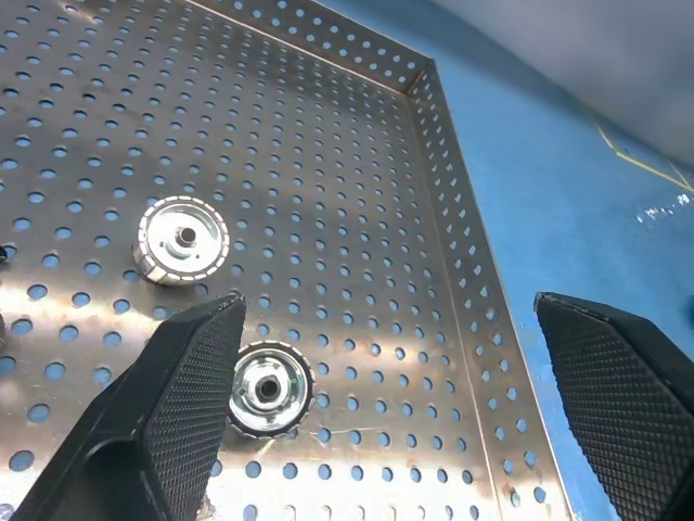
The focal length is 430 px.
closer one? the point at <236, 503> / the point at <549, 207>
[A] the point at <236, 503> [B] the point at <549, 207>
[A]

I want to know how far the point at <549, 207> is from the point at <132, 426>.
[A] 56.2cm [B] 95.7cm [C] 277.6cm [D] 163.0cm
[A]

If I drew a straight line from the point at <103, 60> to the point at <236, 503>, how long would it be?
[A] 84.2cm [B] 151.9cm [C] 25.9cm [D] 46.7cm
[C]

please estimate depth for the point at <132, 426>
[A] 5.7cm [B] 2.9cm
[A]

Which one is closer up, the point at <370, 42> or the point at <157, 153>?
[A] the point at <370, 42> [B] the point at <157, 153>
[B]

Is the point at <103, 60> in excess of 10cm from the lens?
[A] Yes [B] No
[A]

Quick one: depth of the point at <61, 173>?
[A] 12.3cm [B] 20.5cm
[B]

